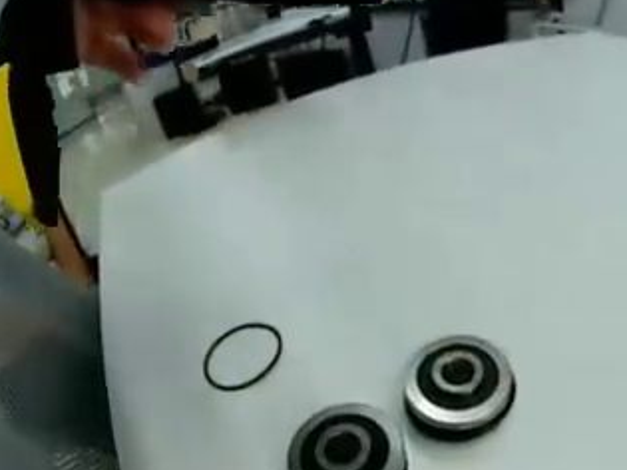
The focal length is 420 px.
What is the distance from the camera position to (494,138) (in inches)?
13.79

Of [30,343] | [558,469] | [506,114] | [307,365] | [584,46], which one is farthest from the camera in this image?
[584,46]

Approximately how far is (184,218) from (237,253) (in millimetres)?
103

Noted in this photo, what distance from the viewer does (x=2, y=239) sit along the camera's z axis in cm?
25.4

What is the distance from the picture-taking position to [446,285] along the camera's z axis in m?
0.210

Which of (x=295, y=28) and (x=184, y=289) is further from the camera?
(x=295, y=28)

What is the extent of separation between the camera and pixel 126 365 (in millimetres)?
222

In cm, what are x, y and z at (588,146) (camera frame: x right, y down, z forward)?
(23.4, -8.5, 30.5)

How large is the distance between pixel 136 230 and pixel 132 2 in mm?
272

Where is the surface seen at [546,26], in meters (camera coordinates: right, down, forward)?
(1.240, -1.205, 1.876)

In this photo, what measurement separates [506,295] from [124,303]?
247 millimetres

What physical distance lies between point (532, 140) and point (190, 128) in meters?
3.639

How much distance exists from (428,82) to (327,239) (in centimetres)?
38.5

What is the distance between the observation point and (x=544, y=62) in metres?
0.574

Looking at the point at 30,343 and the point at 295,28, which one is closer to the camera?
the point at 30,343

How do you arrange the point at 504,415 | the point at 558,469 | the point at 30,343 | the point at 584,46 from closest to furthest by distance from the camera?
the point at 558,469 → the point at 504,415 → the point at 30,343 → the point at 584,46

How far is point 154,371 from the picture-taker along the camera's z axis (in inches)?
8.37

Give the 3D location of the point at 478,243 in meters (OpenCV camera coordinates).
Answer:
(0.095, 0.004, 0.231)

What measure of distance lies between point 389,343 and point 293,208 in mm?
160

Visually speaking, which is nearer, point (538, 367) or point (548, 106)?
point (538, 367)

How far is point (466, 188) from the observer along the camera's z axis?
0.287 m

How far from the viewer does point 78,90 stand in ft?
14.684

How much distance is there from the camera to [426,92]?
510mm
